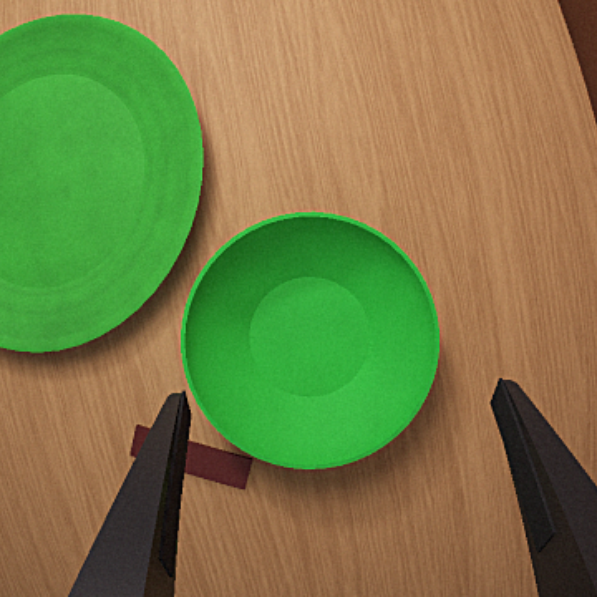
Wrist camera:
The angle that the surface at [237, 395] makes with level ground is 41 degrees.
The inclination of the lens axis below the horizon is 88 degrees.
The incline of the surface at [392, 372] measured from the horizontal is 40 degrees.
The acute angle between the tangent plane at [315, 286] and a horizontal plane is 1 degree.
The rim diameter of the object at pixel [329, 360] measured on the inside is 5.9 in.
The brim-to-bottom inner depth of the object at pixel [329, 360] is 1.4 in.
